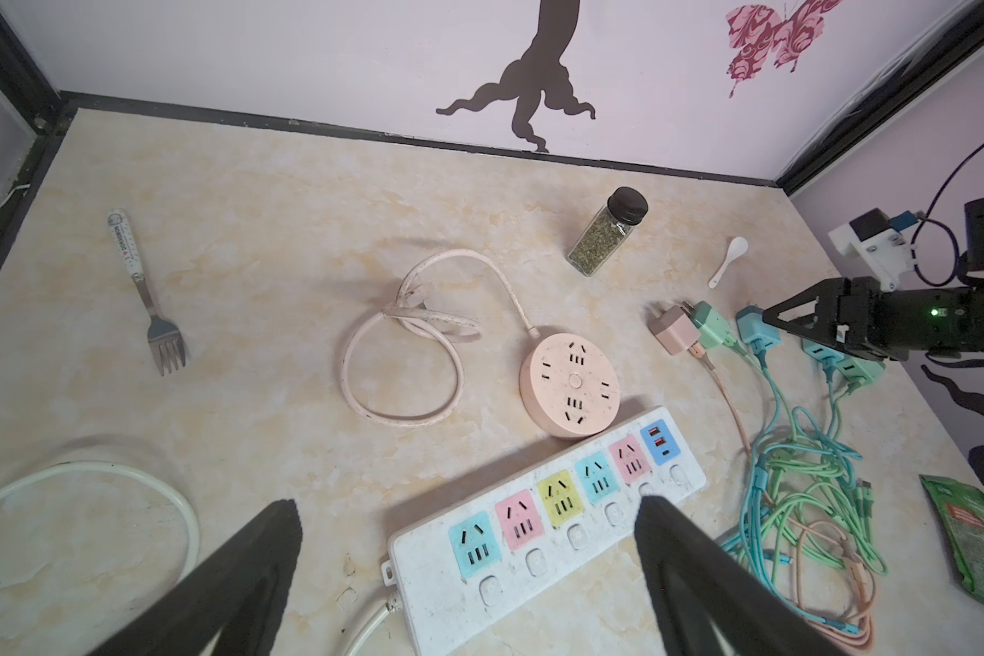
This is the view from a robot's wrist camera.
To check whether a tray fits between them, you run a ruler from the spice jar at (x=608, y=233) toward the fork at (x=150, y=300). Which way in the picture does it point, left or right?
left

Tearing strips off a print of this image starting at its bottom, which of the spice jar at (x=608, y=233) or the white power strip at (x=547, y=529) is torn away first?
the white power strip

Is a small leftward camera yaw a good way to centre the fork at (x=150, y=300)?
yes

Turn the image upside down: which of the white power strip at (x=547, y=529) or the round pink socket at (x=569, y=385) would now appear lower?
the round pink socket

